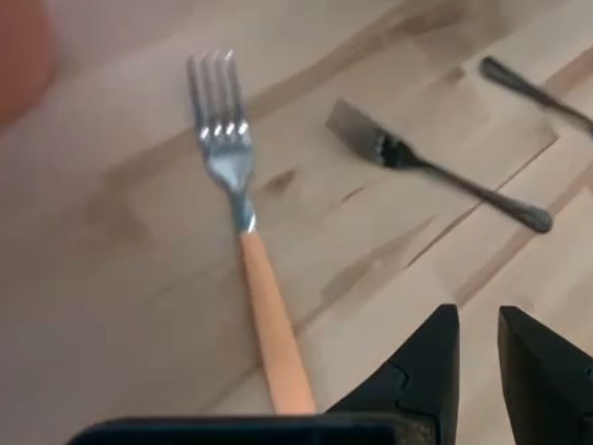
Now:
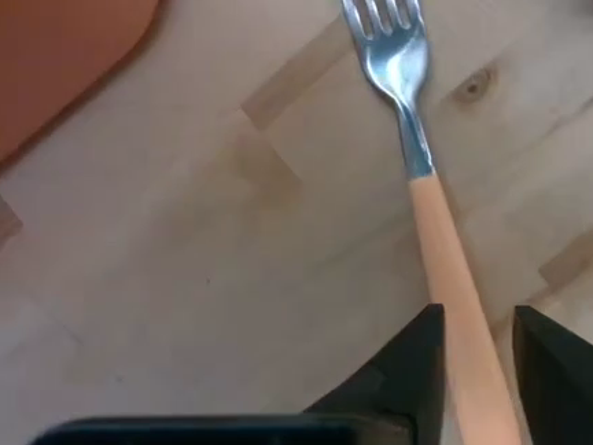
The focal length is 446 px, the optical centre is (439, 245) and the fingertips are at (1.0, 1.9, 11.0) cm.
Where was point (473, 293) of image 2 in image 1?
[281, 304]
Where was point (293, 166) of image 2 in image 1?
[144, 221]
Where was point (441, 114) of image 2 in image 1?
[259, 196]
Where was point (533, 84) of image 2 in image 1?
[315, 184]
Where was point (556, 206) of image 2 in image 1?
[330, 253]
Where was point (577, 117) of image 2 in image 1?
[340, 204]
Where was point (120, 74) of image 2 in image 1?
out of view
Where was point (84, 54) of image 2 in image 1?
out of view
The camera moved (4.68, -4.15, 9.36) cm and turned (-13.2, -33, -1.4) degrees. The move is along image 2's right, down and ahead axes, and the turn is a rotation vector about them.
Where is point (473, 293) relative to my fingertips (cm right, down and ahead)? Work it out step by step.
In image 1: (281, 304)
Lens distortion: small
Without the rotation = (281, 304) rotated by (13.2, 33, 1.4) degrees = (547, 197)
Disparity in y = 197 - 293 = -96 px
Pixels from centre = 197 - 245 = -48 px
Depth = (focal length × move down - pixels from centre × move ahead) / disparity = (446 × (-4.15) - (-48) × 9.36) / (-96) = (-1850.9 - (-449.28)) / (-96) = -1401.62 / (-96) = 14.6 cm
Right of the camera = (x - centre x) × depth / focal length = (473 - 439) × 14.6 / 446 = 1.1 cm
Down from the camera = (y - centre y) × depth / focal length = (293 - 245) × 14.6 / 446 = 1.6 cm
From the fingertips = (right, down, depth) - fingertips = (1.1, 1.6, 14.6) - (1.0, 1.9, 11.0) = (0.1, -0.3, 3.6) cm
Is that point where the fingertips would close? no
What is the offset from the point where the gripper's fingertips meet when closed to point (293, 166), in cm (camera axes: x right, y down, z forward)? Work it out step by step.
In image 1: (144, 221)
Lens distortion: small
Without the rotation = (144, 221) rotated by (13.2, 33, 1.4) degrees = (433, 122)
Disparity in x = 433 - 293 = 140 px
Pixels from centre = 433 - 439 = -6 px
Depth = (focal length × move right - pixels from centre × move ahead) / disparity = (446 × 4.68 - (-6) × 9.36) / 140 = (2087.28 - (-56.16)) / 140 = 2143.44 / 140 = 15.3 cm
Right of the camera = (x - centre x) × depth / focal length = (293 - 439) × 15.3 / 446 = -5.0 cm
Down from the camera = (y - centre y) × depth / focal length = (166 - 245) × 15.3 / 446 = -2.7 cm
From the fingertips = (right, down, depth) - fingertips = (-5.0, -2.7, 15.3) - (1.0, 1.9, 11.0) = (-6.0, -4.6, 4.3) cm
Is that point where the fingertips would close? no
